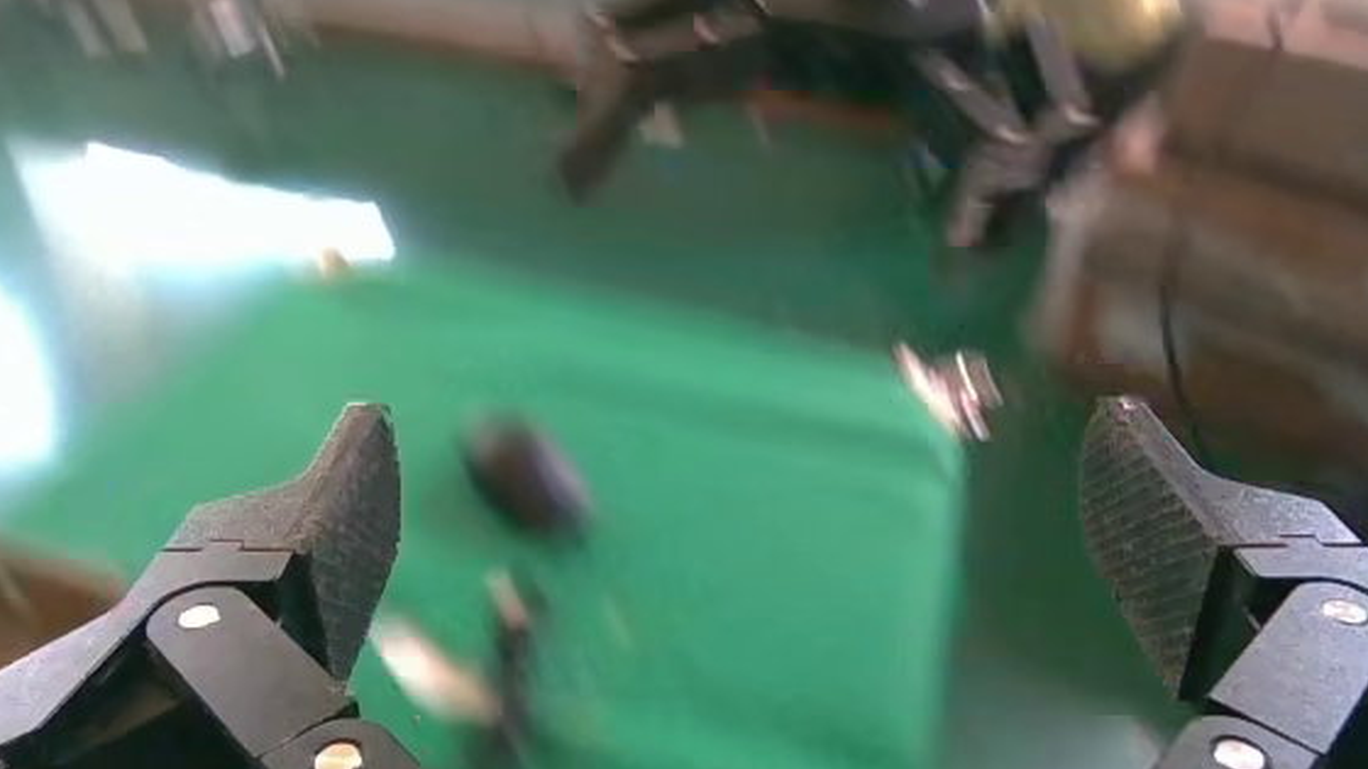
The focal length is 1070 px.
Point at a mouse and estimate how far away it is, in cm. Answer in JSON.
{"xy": [523, 477], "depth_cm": 49.8}
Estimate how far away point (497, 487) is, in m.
0.500
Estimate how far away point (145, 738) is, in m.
0.098
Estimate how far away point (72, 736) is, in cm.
9.5
